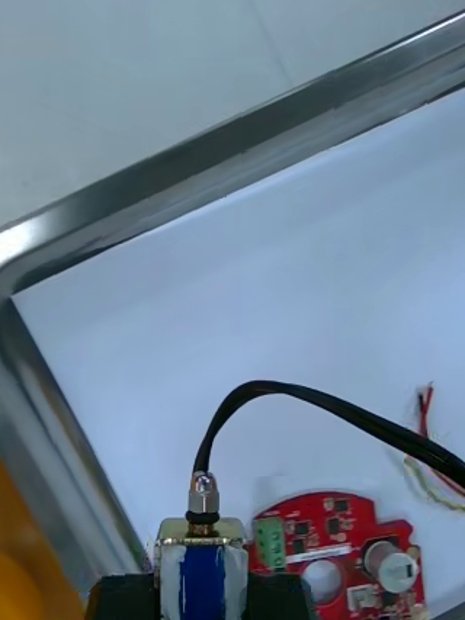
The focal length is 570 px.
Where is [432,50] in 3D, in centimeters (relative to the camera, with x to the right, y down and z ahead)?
(7.2, -9.4, 21.2)

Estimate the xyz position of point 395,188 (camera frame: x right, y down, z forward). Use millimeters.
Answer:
(68, -51, 242)

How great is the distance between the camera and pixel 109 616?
0.09m

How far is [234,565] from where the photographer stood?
0.09 metres

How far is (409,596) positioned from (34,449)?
0.17m

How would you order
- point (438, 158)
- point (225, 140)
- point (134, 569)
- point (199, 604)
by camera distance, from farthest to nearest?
1. point (438, 158)
2. point (134, 569)
3. point (225, 140)
4. point (199, 604)

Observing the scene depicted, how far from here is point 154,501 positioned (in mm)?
229

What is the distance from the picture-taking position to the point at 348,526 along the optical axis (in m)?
0.24

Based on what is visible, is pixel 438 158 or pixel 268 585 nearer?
pixel 268 585

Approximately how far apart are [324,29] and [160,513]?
20.7cm

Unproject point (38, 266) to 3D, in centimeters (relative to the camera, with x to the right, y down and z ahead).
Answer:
(-7.0, -1.6, 20.4)

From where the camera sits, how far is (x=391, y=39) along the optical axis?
239 mm

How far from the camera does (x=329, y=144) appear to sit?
23.2 cm

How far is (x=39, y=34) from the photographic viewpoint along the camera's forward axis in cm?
21.2

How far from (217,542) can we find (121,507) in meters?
0.14

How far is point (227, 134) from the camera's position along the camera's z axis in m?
0.20

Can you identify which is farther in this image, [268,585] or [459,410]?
[459,410]

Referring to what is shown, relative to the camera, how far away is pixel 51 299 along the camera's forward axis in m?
0.21

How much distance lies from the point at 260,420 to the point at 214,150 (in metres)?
0.11

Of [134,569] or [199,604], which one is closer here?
[199,604]

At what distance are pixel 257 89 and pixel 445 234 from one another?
0.10 metres

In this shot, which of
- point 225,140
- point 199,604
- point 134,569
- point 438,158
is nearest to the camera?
point 199,604

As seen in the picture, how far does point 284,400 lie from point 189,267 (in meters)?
0.07
